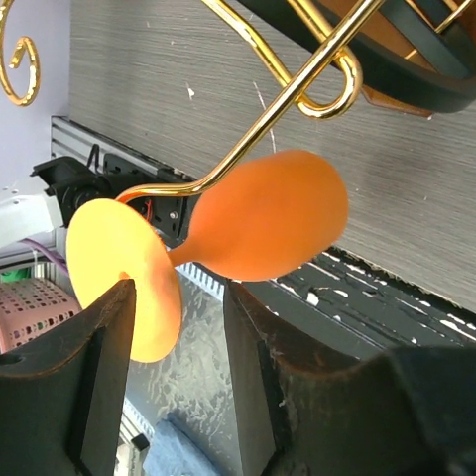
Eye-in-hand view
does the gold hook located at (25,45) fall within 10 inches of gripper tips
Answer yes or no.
Yes.
